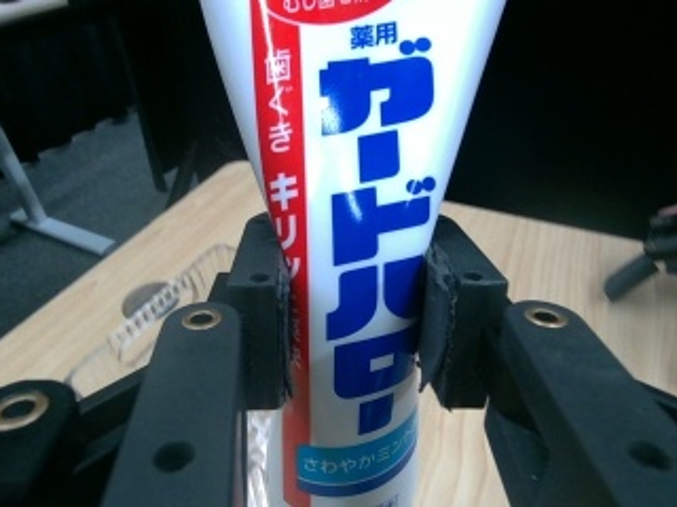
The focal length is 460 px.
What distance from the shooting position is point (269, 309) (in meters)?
0.079

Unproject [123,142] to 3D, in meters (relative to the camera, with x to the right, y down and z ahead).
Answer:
(-0.997, -0.515, 2.074)

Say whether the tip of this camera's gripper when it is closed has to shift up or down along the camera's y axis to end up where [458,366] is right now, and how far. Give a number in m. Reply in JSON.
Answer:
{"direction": "down", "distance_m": 0.019}

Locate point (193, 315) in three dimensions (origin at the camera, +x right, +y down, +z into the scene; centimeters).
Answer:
(-2.4, 1.0, 7.5)

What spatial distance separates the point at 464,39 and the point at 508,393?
2.36 inches

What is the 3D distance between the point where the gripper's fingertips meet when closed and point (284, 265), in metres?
0.028

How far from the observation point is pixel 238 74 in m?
0.078

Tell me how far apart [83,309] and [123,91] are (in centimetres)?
221.6

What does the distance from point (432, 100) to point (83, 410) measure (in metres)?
0.074

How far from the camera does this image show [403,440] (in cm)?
11.2

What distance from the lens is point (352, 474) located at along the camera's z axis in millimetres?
106

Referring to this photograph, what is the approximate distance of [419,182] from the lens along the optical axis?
0.086m

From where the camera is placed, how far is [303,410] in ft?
0.329

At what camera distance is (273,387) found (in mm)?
84

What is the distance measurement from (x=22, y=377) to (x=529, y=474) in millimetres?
376

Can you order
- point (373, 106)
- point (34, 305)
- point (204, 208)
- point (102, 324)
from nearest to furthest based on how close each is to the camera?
point (373, 106) → point (102, 324) → point (204, 208) → point (34, 305)

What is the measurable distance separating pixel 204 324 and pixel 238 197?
1.531 feet

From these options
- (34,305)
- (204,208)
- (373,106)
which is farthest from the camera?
(34,305)

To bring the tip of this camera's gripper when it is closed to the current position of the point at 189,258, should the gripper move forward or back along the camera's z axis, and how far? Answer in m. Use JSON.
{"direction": "forward", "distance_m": 0.327}

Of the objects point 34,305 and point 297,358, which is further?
point 34,305

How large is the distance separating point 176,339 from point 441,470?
25.3cm

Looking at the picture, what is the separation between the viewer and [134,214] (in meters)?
1.604

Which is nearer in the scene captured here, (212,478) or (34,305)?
(212,478)

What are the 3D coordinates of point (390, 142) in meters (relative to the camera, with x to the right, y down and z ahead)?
(0.009, -0.020, 0.082)

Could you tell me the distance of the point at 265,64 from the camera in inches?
2.97

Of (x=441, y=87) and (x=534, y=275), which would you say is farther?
(x=534, y=275)

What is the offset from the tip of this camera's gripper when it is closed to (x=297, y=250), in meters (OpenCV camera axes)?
(-0.012, -0.003, -0.025)
